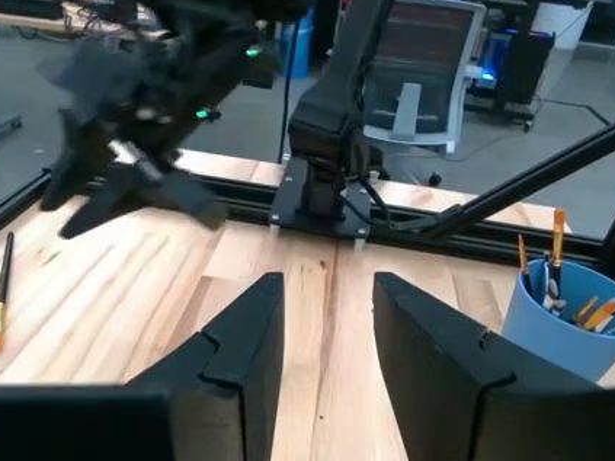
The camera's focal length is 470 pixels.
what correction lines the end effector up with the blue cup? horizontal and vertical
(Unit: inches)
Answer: 7.5 in right, then 5.5 in down
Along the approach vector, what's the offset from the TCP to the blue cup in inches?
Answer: 6.7 in
